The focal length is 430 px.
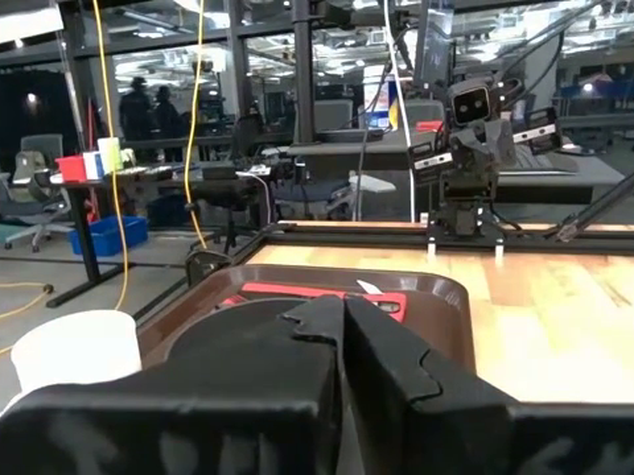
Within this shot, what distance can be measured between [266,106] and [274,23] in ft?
2.23

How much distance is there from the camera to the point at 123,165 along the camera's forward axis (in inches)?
96.90

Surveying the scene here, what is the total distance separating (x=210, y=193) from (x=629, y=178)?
1.93m

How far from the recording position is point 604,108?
139.41 inches

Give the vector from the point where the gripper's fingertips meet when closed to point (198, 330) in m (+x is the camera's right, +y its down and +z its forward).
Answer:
(-0.106, 0.059, 0.248)

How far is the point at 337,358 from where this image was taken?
71 mm

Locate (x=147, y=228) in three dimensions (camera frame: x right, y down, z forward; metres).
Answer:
(-1.538, -0.077, 3.796)

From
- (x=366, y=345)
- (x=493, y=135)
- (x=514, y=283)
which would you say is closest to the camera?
(x=366, y=345)

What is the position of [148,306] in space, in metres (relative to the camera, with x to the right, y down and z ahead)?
(-1.080, 0.444, 2.680)

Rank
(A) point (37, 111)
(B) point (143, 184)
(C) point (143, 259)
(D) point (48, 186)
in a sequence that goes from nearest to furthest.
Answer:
(B) point (143, 184) → (D) point (48, 186) → (C) point (143, 259) → (A) point (37, 111)

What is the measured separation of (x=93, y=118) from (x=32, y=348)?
429.4 centimetres

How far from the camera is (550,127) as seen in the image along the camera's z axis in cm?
54.0

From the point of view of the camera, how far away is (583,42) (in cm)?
345.1

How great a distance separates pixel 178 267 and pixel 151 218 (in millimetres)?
857

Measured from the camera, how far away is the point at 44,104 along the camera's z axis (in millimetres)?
4258

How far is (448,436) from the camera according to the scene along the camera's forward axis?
0.05 meters

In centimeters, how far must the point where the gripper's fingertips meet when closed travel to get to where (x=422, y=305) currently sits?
46.7

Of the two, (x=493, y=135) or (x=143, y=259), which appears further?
(x=143, y=259)

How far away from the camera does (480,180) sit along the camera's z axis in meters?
0.70

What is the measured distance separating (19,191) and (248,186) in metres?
1.77

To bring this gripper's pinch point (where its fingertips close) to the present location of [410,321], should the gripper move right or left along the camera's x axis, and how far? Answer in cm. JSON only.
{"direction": "right", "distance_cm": 10.5}

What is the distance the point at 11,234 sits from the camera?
170.28 inches

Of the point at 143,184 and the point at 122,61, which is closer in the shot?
the point at 143,184

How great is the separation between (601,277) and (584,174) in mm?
469

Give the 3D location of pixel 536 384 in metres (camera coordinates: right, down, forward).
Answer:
(0.201, 0.135, 0.396)

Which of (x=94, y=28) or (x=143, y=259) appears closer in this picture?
(x=143, y=259)

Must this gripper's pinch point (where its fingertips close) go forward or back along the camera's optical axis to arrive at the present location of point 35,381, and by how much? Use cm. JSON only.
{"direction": "forward", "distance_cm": 18.6}
